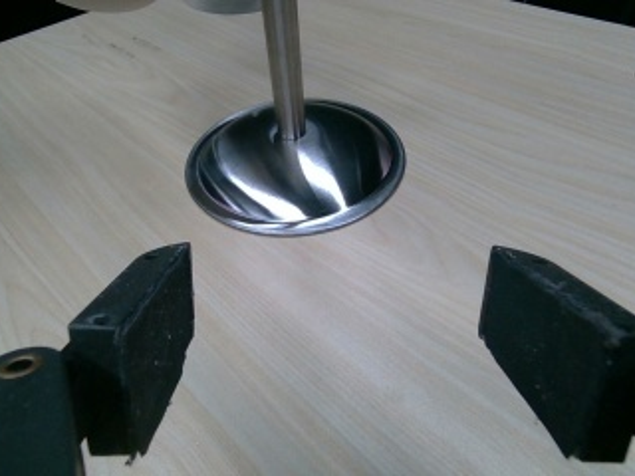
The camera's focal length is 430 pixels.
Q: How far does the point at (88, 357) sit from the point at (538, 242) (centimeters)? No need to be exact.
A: 23 cm or so.
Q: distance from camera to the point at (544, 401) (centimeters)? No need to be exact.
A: Around 8 cm.
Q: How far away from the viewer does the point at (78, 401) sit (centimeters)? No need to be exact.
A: Its depth is about 6 cm.
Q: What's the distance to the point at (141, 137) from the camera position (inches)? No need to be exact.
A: Approximately 13 in.
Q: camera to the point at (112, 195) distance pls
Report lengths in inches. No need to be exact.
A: The point at (112, 195) sits about 11 in away.
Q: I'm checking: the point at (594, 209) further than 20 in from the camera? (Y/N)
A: N
